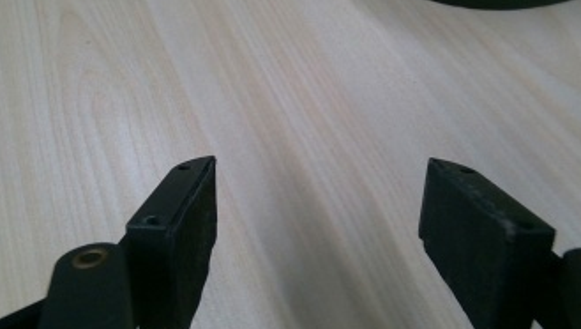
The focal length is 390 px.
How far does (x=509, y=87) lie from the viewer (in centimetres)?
14.4

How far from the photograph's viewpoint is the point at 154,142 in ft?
0.504

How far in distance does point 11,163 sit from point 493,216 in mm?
178

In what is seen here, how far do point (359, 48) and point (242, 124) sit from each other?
0.186 feet

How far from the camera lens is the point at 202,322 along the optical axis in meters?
0.131

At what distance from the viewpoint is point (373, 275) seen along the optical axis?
13.0 cm

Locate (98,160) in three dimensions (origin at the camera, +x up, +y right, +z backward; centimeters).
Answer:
(0.2, -7.8, -15.4)

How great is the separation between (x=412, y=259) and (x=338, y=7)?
0.106 metres

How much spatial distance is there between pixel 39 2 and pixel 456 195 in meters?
0.207

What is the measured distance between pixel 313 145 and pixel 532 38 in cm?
9.5

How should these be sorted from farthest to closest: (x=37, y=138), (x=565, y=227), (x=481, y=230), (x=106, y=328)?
(x=37, y=138), (x=565, y=227), (x=481, y=230), (x=106, y=328)

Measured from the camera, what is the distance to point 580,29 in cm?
14.7

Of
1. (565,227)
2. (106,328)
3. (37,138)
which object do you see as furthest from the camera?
(37,138)

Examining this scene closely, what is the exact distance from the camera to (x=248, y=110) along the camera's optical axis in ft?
0.502

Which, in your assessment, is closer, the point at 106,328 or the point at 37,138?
the point at 106,328

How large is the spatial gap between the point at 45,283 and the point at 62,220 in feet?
0.078

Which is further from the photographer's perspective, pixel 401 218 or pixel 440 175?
pixel 401 218

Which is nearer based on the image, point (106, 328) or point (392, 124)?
point (106, 328)

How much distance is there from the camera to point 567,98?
0.140m

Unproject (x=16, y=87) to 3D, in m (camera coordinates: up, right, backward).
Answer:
(0.035, -0.124, -0.170)

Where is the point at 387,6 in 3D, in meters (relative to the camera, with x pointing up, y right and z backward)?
(0.066, 0.041, -0.160)

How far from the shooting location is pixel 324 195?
0.140 m

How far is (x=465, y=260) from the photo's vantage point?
0.080 metres
